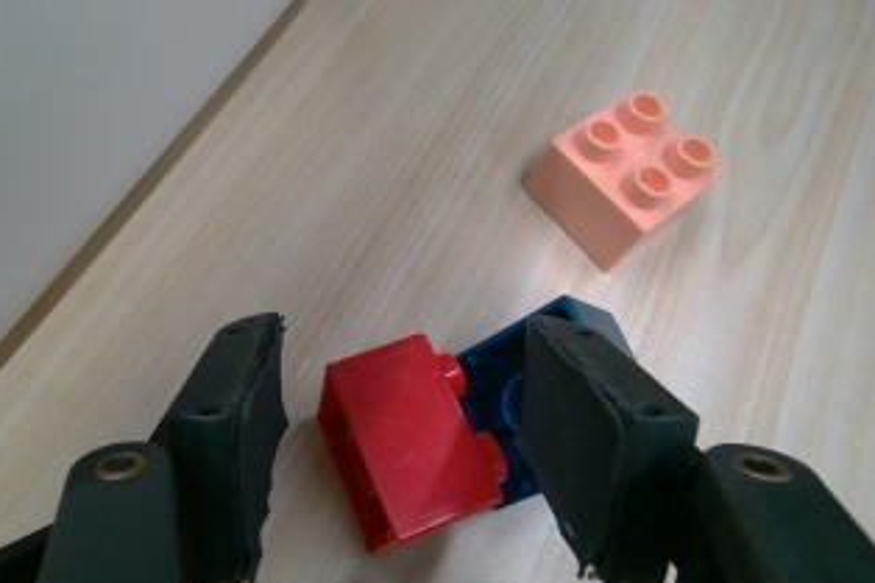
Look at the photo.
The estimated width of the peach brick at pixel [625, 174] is 3.6 cm.
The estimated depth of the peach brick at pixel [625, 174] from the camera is 14.4 cm.
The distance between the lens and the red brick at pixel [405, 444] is 10.0 cm.
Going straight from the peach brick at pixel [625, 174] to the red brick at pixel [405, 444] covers 9.1 cm.
